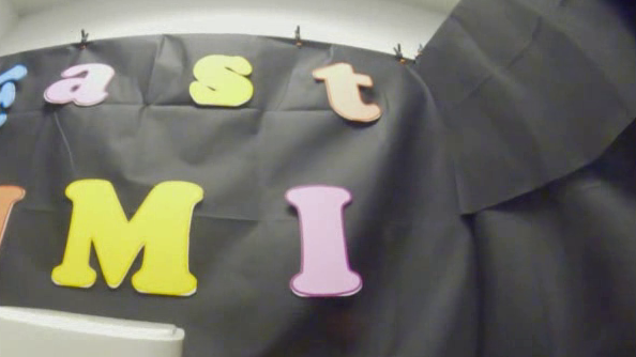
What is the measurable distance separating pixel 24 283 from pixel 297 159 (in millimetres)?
797

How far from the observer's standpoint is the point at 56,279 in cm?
59.1

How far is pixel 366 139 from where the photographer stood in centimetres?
97.6

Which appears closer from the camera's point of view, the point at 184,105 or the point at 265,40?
the point at 184,105

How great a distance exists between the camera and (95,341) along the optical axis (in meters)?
0.202

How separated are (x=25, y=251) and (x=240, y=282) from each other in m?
0.560

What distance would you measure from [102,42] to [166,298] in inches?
43.17

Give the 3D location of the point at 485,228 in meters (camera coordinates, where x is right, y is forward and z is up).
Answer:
(0.457, 0.826, -0.109)

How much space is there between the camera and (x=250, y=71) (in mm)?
1076

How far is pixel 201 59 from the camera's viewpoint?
107.0 cm

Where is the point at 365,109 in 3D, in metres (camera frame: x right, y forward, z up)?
(0.159, 1.041, 0.243)

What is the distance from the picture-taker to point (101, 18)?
1564 mm

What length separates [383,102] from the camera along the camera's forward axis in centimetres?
107.2

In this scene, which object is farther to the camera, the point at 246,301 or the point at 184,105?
the point at 184,105

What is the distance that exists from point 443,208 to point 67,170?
1030 millimetres

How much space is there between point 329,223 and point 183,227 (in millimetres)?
348

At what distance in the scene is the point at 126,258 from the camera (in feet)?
2.203

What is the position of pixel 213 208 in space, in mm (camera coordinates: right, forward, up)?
(-252, 797, -82)

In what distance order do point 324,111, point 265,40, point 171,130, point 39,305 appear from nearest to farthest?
point 39,305, point 171,130, point 324,111, point 265,40

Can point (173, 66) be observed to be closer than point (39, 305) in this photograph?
No

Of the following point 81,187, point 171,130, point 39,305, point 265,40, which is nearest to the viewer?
point 39,305

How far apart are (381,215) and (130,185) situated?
642mm

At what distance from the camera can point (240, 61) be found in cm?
109.4
